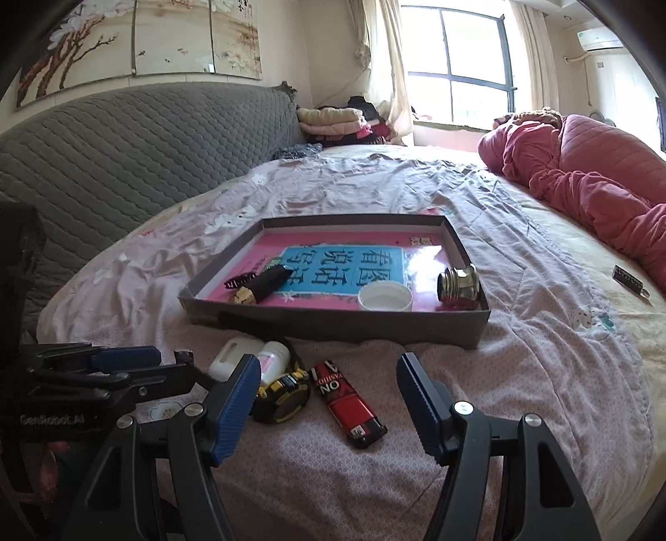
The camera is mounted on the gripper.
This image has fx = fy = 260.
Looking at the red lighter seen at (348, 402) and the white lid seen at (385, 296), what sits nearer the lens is the red lighter.
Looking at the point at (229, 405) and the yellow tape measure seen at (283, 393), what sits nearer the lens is the point at (229, 405).
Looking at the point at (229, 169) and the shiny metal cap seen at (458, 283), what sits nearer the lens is the shiny metal cap seen at (458, 283).
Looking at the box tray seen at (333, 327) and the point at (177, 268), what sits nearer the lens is the box tray seen at (333, 327).
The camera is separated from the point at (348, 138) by 171.8 centimeters.
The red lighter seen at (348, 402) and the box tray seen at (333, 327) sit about 6.5 centimeters from each other.
